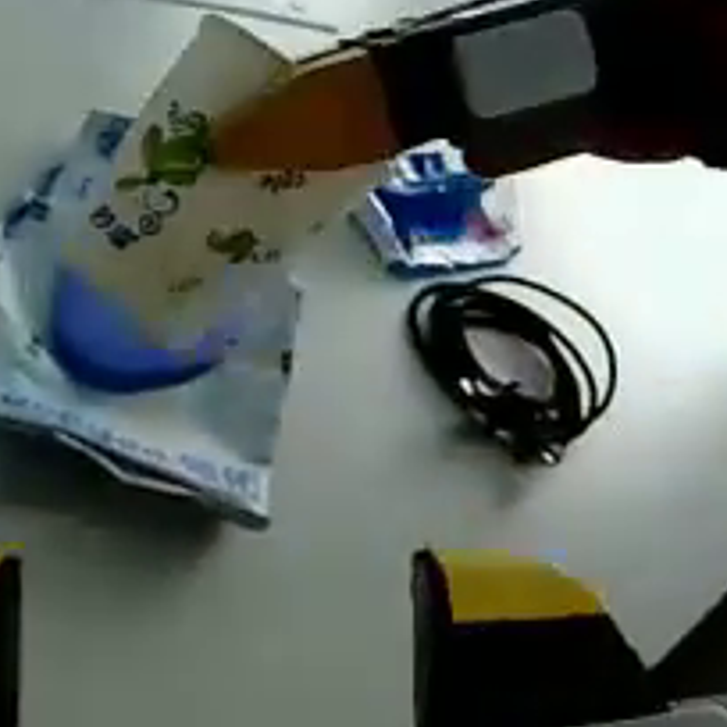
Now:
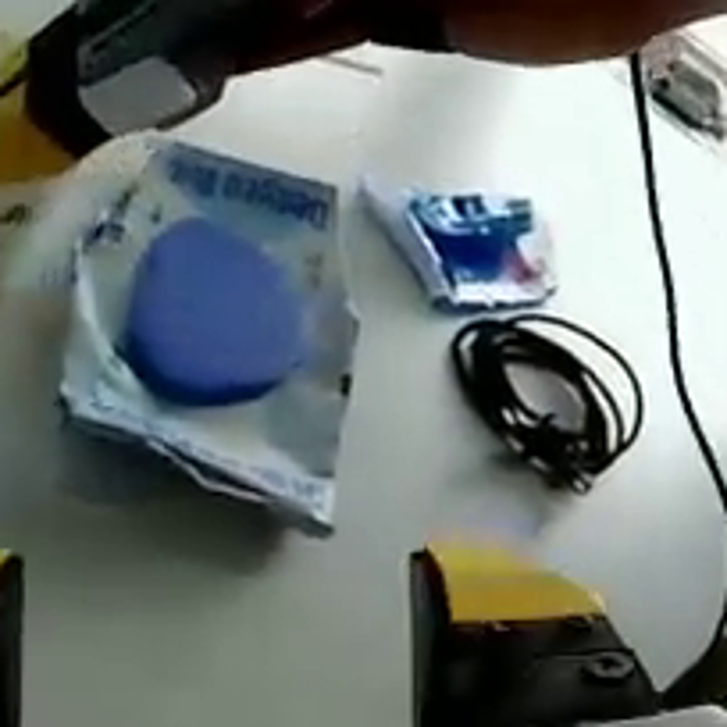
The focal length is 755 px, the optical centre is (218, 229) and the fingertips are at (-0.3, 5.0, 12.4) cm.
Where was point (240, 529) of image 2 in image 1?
[173, 522]
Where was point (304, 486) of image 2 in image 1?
[237, 475]
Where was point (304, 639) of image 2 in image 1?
[244, 639]
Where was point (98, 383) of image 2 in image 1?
[13, 373]
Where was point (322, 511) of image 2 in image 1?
[257, 501]
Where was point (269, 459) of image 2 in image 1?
[198, 447]
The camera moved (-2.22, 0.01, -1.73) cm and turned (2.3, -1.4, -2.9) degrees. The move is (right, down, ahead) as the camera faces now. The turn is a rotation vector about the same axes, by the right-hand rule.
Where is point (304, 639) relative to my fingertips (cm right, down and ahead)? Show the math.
In image 1: (244, 639)
Lens distortion: too large to triangulate
Depth by eye ≈ 21.7 cm
Right of the camera ≈ 2.8 cm
Down from the camera ≈ 13.3 cm
From the fingertips = (right, down, depth) - fingertips = (2.8, 13.3, 21.7) - (-0.3, 5.0, 12.4) = (3.1, 8.3, 9.3) cm
Is that point where the fingertips would close? no
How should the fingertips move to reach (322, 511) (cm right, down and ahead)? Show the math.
In image 1: (257, 501)
Lens distortion: too large to triangulate
Depth by eye ≈ 24.2 cm
Right of the camera ≈ 3.5 cm
Down from the camera ≈ 9.6 cm
From the fingertips = (right, down, depth) - fingertips = (3.5, 9.6, 24.2) - (-0.3, 5.0, 12.4) = (3.8, 4.6, 11.8) cm
Is that point where the fingertips would close? no
